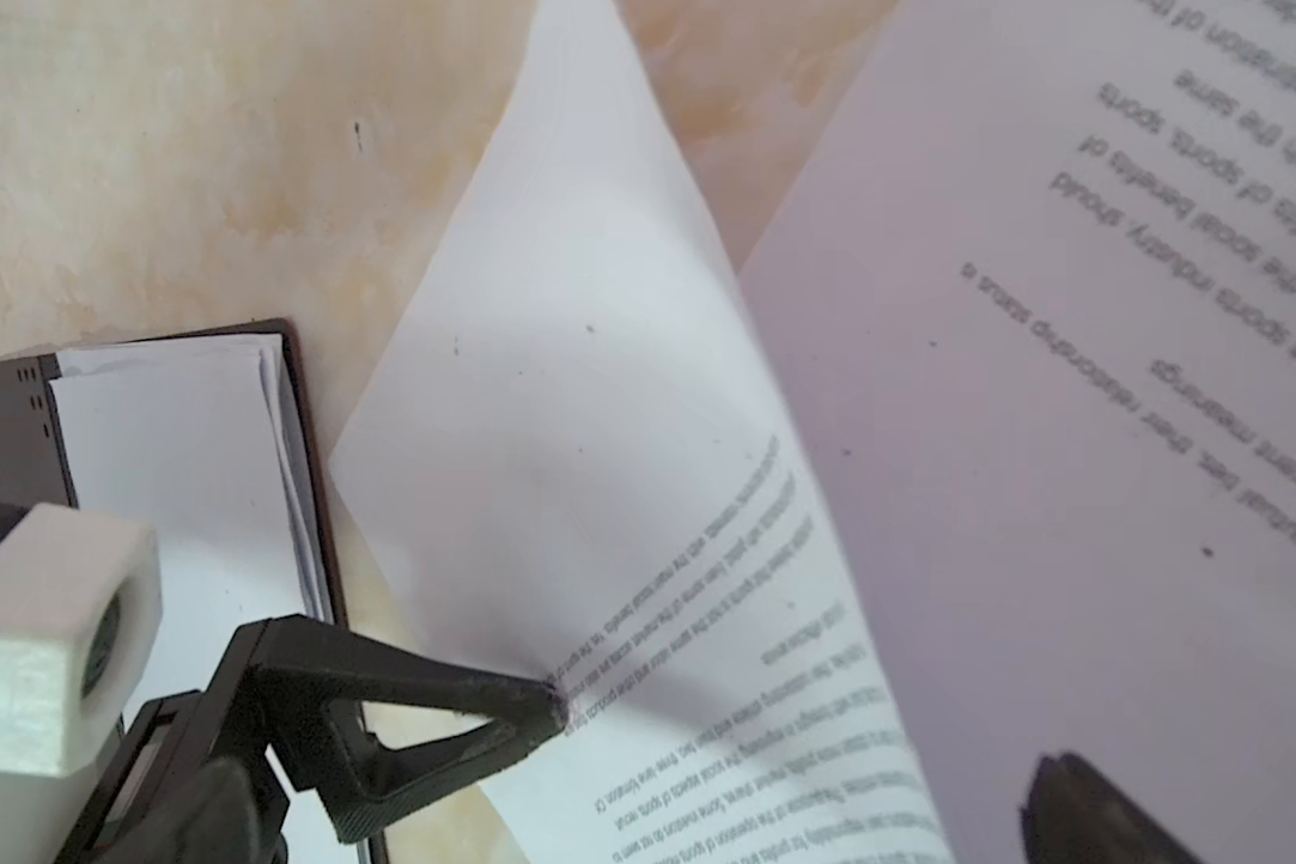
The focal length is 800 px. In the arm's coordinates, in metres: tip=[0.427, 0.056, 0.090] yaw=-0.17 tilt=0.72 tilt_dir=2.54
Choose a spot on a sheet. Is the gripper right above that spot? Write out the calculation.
Sheet: pixel (1271, 286)
Spot straight below the gripper: (886, 558)
Error right in the image ~ 0.054 m
Error up in the image ~ 0.054 m
Image right, in the arm's axes = (cos(yaw), sin(yaw)) = (cos(-0.17), sin(-0.17)) = (0.986, -0.169)
Image up, in the arm's axes = (-sin(yaw), cos(yaw)) = (0.169, 0.986)
Move = error right * image right + error up * image up = 0.054 * (0.986, -0.169) + 0.054 * (0.169, 0.986) = (0.062, 0.044) m
New position = tip + move = (0.427, 0.056) + (0.062, 0.044) = (0.489, 0.100) m
Distance to move = sqrt(0.062**2 + 0.044**2) = 0.076 m
Lined up (within 0.02 m)? 0.076 >= 0.02, so no
